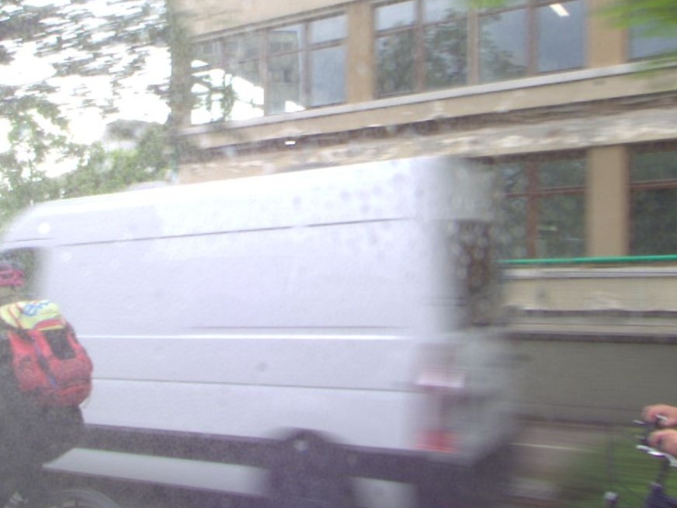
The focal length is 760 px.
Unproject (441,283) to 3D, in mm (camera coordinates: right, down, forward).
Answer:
(591, 172, 4574)

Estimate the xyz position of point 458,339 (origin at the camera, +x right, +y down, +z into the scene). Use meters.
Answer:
(0.70, 0.49, 4.65)

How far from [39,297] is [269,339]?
84.6 inches

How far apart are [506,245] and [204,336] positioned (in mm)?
2486

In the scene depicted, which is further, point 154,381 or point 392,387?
point 154,381

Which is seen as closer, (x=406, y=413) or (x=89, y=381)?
(x=89, y=381)

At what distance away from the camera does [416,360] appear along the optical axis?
180 inches

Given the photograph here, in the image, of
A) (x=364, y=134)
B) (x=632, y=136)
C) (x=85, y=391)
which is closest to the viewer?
(x=85, y=391)

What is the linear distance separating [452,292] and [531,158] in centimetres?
1453

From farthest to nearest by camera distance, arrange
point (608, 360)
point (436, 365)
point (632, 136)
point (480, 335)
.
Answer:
point (632, 136) > point (608, 360) > point (480, 335) > point (436, 365)

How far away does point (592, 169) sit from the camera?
58.4 ft

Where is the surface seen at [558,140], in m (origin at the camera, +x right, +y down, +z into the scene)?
(4.86, -2.42, 18.07)

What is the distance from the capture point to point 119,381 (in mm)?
2887

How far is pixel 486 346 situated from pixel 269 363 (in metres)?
1.42

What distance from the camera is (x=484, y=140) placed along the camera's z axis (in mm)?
18862

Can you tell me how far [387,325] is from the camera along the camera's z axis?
4.67 meters

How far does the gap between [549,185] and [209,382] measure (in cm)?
1842

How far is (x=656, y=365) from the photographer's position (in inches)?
339

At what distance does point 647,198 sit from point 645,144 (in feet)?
14.8

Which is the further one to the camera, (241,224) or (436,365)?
(241,224)

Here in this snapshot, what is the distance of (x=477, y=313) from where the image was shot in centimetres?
460

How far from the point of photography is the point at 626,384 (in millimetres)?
8722

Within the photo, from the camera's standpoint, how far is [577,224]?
24211 millimetres
